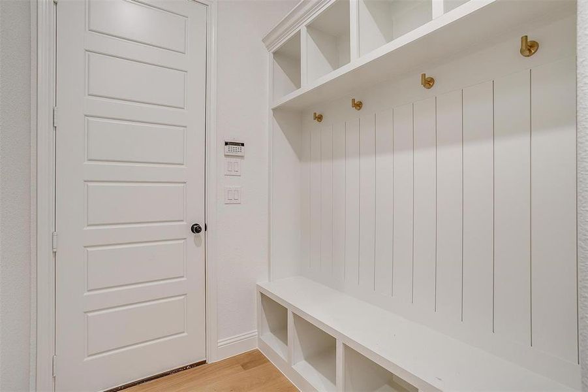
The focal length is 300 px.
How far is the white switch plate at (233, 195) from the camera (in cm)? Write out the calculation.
Edge pixels: (232, 186), (232, 204)
True size ~ 12.9 cm
Size in pixels = 204 - 186 = 18 px
Distance = focal length * true size / size in pixels = 300 * 12.9 / 18 = 215.0 cm
